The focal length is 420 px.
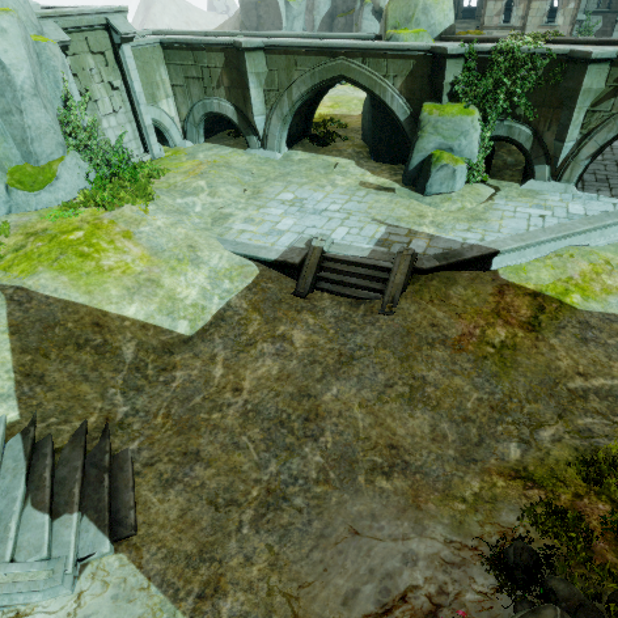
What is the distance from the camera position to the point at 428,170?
693 inches

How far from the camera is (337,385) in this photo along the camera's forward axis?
10.7 m

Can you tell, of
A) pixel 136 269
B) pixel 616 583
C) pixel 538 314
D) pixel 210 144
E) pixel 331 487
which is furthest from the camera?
pixel 210 144

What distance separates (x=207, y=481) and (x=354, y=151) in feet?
63.1

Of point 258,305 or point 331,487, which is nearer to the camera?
point 331,487

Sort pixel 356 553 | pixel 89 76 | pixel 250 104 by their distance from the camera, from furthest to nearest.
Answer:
pixel 250 104, pixel 89 76, pixel 356 553

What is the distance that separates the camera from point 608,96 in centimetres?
1576

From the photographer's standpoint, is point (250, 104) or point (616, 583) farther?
point (250, 104)

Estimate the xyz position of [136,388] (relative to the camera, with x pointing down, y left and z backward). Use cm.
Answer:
(206, 431, -1090)

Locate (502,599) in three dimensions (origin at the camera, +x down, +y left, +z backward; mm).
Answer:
(4493, -2992, -5856)

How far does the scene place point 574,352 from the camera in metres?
11.4

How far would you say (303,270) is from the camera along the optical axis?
46.9 ft

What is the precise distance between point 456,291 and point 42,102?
14.9 meters

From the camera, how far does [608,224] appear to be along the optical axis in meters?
15.2

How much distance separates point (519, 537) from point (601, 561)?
4.17ft

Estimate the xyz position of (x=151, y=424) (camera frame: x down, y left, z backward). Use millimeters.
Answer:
(2793, 3697, -10098)

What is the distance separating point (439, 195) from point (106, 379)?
14.2 meters

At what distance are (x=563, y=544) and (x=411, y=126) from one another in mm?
17746

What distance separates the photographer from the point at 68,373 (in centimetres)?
1078

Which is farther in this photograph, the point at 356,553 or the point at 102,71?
the point at 102,71

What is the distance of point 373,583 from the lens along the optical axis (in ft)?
21.7

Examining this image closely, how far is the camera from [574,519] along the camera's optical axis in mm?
6901

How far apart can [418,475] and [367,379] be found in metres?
2.89
